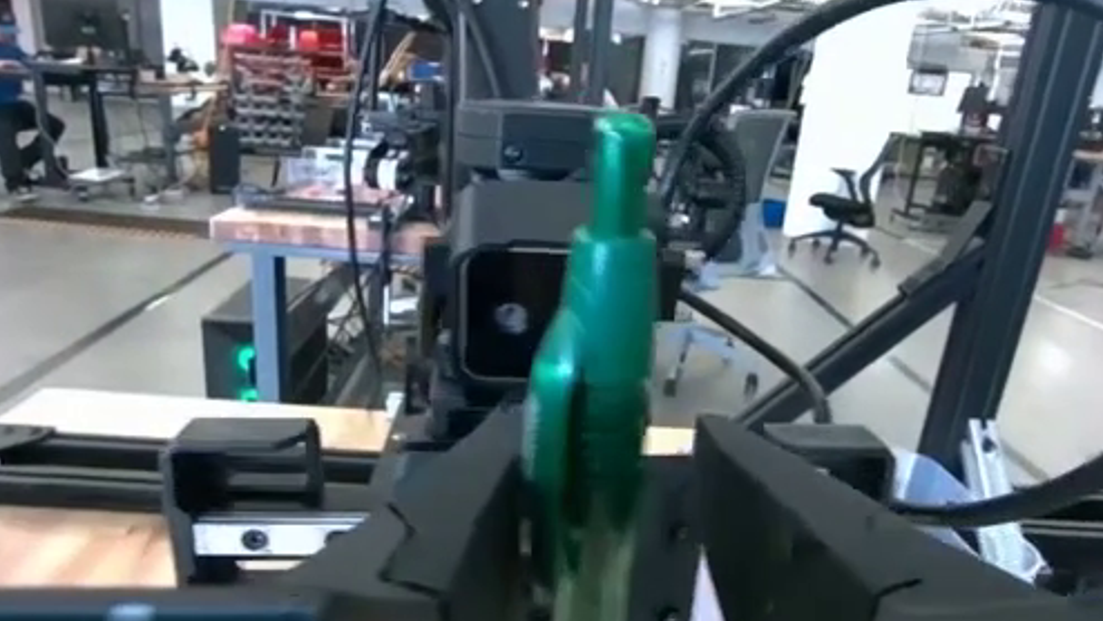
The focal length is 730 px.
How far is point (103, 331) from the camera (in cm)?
300.4
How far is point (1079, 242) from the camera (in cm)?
493.7
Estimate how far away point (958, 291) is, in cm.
48.2
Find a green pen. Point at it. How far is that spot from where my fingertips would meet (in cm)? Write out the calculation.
Where the fingertips would meet: at (621, 452), depth ≈ 11.0 cm
Green pen: at (595, 365), depth ≈ 8.7 cm
Forward = object depth - fingertip depth = 8.7 - 11.0 = -2.3 cm
Right of the fingertips ≈ -0.5 cm
Down from the fingertips ≈ -1.4 cm
Distance = √(forward² + right² + down²) = √((-2.3)² + (-0.5)² + (-1.4)²) = 2.7 cm
